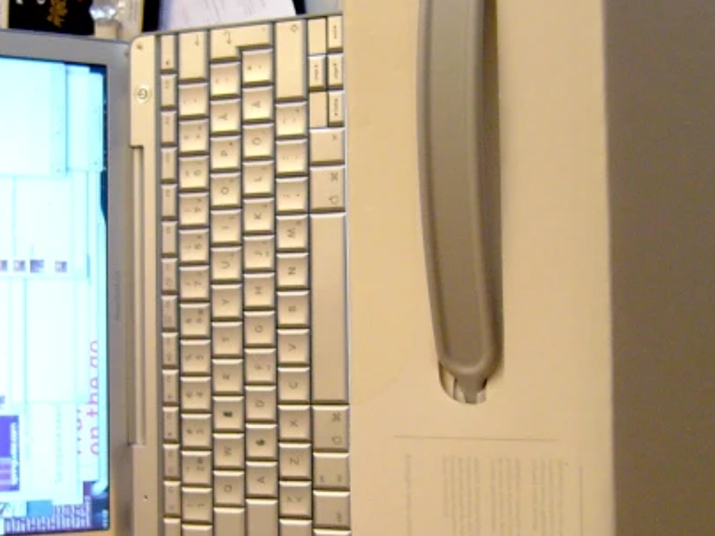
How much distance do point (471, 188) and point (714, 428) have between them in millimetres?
140

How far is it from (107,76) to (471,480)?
44 centimetres

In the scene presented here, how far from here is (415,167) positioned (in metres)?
0.39

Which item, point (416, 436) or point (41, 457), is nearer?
point (416, 436)

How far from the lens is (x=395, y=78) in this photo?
1.30 ft

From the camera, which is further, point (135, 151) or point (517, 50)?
point (135, 151)

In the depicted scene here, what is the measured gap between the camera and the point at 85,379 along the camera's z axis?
68 centimetres

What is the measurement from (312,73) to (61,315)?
9.3 inches

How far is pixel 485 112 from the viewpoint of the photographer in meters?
0.38

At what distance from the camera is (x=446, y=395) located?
0.38m

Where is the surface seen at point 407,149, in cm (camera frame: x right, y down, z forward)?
(2, -5, 39)

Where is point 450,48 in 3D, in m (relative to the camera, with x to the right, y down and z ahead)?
(0.03, -0.08, 0.37)

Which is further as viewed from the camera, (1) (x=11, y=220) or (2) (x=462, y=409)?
(1) (x=11, y=220)

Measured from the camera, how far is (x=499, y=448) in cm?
37

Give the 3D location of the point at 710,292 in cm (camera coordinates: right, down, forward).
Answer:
(14, 1, 40)

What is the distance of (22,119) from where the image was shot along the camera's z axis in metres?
0.68

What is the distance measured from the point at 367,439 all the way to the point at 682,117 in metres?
0.17

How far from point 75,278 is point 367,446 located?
14.0 inches

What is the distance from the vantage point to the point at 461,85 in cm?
37

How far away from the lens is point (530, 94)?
0.37m

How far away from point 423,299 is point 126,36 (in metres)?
0.51
